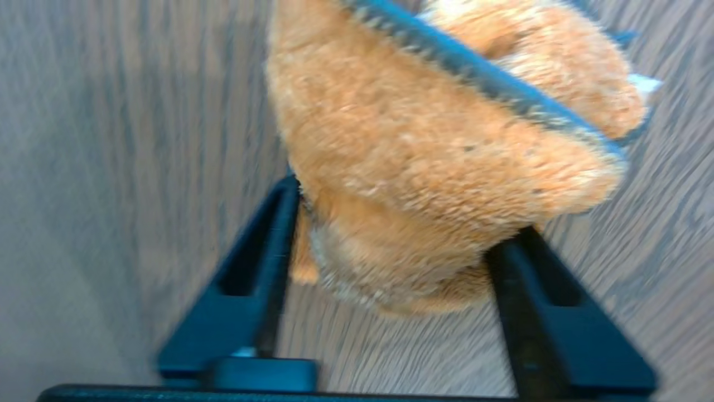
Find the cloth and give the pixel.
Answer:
[423, 156]

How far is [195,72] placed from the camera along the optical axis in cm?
11.0

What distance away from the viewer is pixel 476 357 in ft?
0.600

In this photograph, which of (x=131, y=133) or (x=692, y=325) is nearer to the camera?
(x=131, y=133)

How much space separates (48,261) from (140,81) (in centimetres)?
10.7

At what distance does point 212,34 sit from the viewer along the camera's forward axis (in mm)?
104

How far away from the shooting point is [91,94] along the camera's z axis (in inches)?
4.55

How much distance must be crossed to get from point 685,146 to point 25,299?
28.2cm

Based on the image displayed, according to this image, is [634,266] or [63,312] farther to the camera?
[63,312]

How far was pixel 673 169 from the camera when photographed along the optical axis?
12.0 cm

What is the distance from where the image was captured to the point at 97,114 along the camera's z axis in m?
0.119

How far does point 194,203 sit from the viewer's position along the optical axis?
0.139 metres

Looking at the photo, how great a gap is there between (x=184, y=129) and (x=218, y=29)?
1.40 inches

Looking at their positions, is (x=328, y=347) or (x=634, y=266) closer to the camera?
(x=634, y=266)

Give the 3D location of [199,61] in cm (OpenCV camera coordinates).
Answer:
(-4.8, -4.3, 10.8)

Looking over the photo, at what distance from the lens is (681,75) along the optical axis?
0.104 metres

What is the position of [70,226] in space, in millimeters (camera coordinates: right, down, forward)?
(-120, 9, 150)
